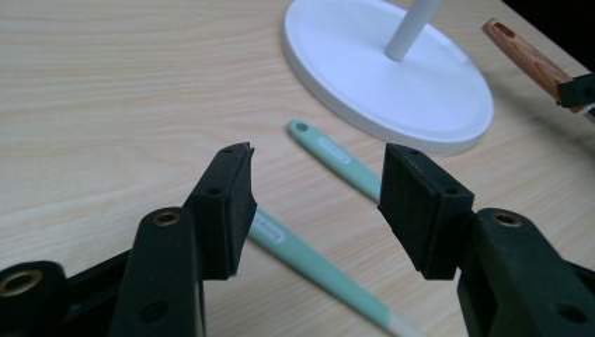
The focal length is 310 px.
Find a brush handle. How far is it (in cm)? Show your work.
Pixel: (344, 164)
Opposite edges: (329, 168), (343, 149)
Apparent size = √((343 − 329)² + (168 − 149)²) = 24 px
True size ≈ 1.6 cm
Depth = focal length × true size / apparent size = 310 × 1.6 / 24 = 20.7 cm
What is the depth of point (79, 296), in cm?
6.4
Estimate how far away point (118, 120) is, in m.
0.17
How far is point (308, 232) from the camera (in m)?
0.16
